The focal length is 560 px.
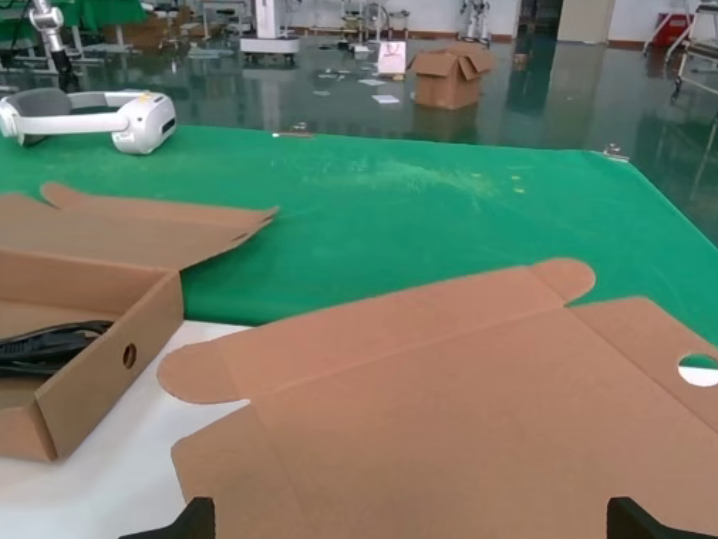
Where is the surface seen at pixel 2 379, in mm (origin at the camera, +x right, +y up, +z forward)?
(-263, -81, 414)

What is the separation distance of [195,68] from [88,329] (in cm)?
463.9

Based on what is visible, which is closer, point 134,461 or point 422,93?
point 134,461

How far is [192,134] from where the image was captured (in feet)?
3.088

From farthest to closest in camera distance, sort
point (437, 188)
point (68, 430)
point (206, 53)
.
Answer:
1. point (206, 53)
2. point (437, 188)
3. point (68, 430)

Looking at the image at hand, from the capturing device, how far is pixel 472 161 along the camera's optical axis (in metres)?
0.849

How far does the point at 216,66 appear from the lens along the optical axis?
4733mm

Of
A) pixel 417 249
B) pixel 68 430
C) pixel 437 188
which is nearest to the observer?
pixel 68 430

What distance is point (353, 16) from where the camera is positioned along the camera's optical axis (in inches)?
228.49

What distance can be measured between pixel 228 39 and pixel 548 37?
327.7 centimetres

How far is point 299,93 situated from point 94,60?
205.5 cm

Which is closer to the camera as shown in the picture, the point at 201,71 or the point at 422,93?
the point at 422,93

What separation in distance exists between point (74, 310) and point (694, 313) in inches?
22.10

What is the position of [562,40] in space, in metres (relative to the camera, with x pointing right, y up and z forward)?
(2.089, 2.348, 5.690)

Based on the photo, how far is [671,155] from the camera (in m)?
3.090

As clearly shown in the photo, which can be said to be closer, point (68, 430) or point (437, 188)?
point (68, 430)

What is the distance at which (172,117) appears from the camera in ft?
2.939

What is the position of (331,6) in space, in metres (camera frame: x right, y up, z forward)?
(-0.274, 2.713, 5.827)

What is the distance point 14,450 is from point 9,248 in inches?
8.97

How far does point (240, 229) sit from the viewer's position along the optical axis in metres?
0.612

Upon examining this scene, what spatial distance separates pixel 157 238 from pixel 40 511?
0.311m

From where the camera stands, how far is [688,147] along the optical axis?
10.646 ft

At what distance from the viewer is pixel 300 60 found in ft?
16.297
